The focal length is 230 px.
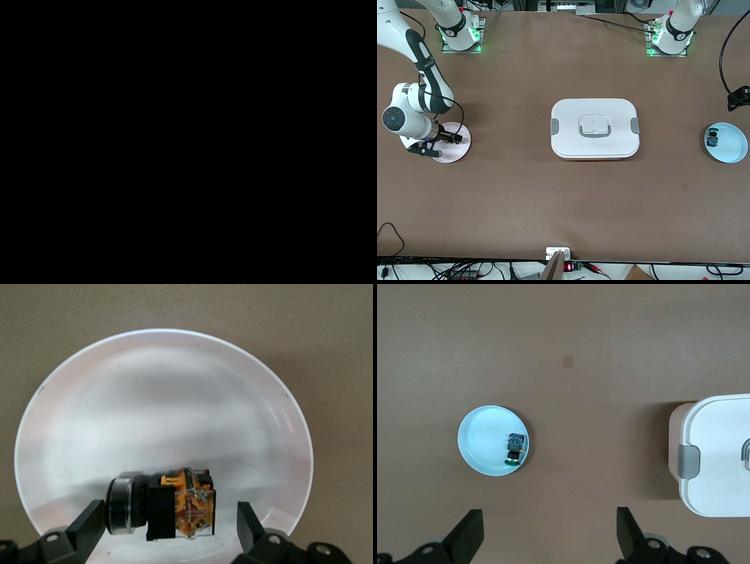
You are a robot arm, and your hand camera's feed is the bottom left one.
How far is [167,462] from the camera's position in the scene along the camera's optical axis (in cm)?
15.8

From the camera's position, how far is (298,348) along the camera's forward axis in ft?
0.459

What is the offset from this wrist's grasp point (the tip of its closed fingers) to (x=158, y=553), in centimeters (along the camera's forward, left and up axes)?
(1.4, 1.3, -4.2)

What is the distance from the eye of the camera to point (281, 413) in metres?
0.139

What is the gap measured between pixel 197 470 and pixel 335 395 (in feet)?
0.348

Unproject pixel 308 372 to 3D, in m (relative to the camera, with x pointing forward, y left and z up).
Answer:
(0.144, -0.077, 0.034)

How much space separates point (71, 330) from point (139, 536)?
0.499 feet

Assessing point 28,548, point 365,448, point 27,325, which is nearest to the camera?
point 28,548

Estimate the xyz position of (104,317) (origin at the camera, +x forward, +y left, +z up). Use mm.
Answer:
(132, 50, 63)

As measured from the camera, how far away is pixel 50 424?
14.0cm

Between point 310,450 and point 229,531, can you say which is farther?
point 229,531

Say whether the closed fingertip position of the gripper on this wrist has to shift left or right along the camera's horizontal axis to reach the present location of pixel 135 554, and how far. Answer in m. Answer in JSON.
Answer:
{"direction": "left", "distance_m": 0.031}

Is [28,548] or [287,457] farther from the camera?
[287,457]

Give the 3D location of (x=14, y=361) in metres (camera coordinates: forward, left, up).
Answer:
(0.138, 0.107, 0.039)

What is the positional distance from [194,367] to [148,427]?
4.9 centimetres

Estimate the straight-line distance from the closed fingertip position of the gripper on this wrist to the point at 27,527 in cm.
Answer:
11.5

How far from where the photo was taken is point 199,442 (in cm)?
15.4

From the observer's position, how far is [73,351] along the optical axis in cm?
13.7

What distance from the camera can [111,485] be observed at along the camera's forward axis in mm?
142

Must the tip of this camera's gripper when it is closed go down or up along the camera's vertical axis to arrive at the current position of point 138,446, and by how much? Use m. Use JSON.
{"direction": "up", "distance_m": 0.045}

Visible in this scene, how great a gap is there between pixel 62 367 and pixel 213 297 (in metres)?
0.093

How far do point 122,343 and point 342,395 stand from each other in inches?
5.66

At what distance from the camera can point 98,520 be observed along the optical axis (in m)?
0.139

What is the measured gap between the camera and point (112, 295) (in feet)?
0.423

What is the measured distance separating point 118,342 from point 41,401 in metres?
0.055

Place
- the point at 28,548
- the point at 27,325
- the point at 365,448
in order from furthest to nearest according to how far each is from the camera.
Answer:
the point at 365,448
the point at 27,325
the point at 28,548

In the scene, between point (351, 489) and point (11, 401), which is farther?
point (351, 489)
